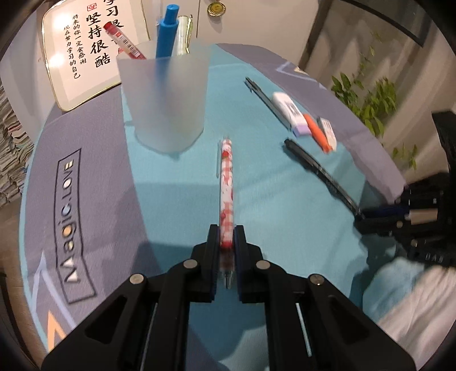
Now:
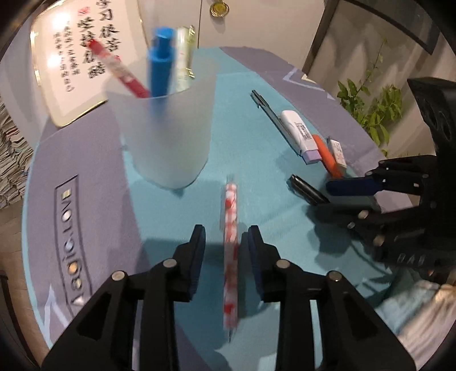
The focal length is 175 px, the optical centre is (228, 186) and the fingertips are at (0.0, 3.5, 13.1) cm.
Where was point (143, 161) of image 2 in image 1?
[144, 130]
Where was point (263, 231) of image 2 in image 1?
[255, 191]
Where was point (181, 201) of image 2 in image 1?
[178, 164]
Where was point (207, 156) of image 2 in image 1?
[202, 127]
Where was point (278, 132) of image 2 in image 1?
[269, 111]
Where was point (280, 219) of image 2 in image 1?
[271, 181]
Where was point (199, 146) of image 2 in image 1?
[195, 112]
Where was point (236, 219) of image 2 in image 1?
[232, 169]
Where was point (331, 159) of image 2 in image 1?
[321, 134]
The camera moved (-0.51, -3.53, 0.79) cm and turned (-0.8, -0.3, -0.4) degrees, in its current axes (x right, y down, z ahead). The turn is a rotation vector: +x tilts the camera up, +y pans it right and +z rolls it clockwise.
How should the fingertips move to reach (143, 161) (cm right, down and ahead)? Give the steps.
Match in image 1: (144, 130)
Lens distortion: too large to triangulate
Estimated depth ≈ 12.0 cm
Right of the camera ≈ -6.5 cm
Down from the camera ≈ -1.9 cm
Offset = (right, down, depth) - fingertips = (-6.5, -1.9, 12.0) - (0.0, 3.5, 13.1) = (-6.5, -5.4, -1.1) cm
Between the fingers? no
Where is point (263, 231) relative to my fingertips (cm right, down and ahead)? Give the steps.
Match in image 1: (255, 191)
Lens distortion: small
Corrected for the turn = (255, 191) rotated by (0.8, 0.3, 0.4) degrees = (256, 189)
Shift in y = 189 - 231 = -42 px
Pixels from centre = 189 - 186 = 3 px
Depth = (focal length × move down - pixels from centre × move ahead) / shift = (175 × (-3.53) - 3 × 0.79) / (-42) = (-617.75 - 2.37) / (-42) = -620.12 / (-42) = 14.8 cm
Right of the camera = (x - centre x) × depth / focal length = (263 - 228) × 14.8 / 175 = 3.0 cm
Down from the camera = (y - centre y) × depth / focal length = (231 - 186) × 14.8 / 175 = 3.8 cm
Offset = (right, down, depth) - fingertips = (3.0, 3.8, 14.8) - (0.0, 3.5, 13.1) = (3.0, 0.3, 1.7) cm
Between the fingers? no
